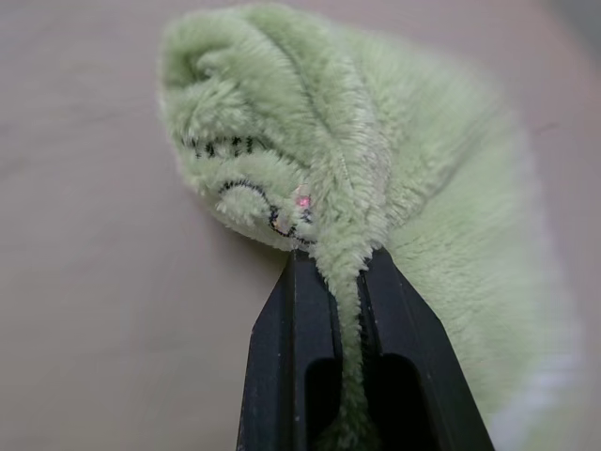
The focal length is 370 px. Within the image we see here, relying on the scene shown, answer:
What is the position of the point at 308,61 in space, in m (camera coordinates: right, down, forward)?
(0.003, -0.037, 0.083)

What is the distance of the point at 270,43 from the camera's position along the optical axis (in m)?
0.084

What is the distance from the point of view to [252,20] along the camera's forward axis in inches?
3.35

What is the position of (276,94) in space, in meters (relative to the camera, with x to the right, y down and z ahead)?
(-0.004, -0.029, 0.083)

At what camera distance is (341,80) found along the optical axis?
8.1 cm

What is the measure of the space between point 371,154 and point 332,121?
0.011 meters

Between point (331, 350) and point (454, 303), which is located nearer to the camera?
point (331, 350)

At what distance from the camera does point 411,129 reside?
0.101 metres

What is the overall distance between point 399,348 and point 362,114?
4.8 centimetres

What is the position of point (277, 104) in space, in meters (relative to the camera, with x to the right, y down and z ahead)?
(-0.004, -0.027, 0.084)

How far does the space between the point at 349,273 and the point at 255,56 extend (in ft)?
0.173

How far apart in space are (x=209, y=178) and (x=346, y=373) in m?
0.055

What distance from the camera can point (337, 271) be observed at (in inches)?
2.79

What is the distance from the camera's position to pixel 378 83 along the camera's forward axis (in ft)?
0.320

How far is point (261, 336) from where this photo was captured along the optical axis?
6.5 centimetres

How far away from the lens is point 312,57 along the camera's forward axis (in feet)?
0.271

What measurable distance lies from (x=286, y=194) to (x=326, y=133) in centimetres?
1.6

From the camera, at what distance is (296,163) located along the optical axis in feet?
0.282

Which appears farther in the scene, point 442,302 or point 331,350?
point 442,302

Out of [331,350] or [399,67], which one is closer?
[331,350]

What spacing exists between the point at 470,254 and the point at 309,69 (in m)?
0.067
